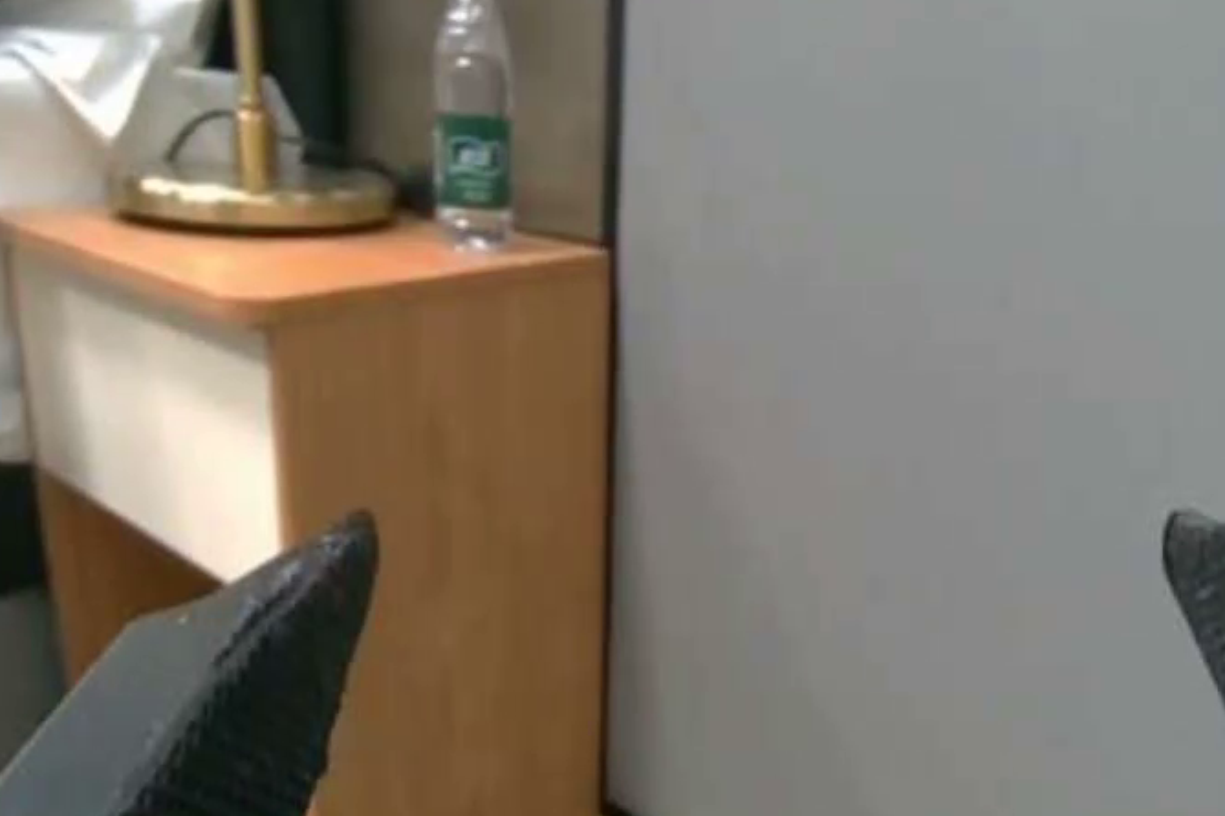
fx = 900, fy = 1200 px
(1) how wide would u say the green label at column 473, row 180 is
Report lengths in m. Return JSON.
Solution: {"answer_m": 0.054}
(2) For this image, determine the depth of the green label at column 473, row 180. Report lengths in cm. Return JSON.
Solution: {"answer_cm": 68.8}
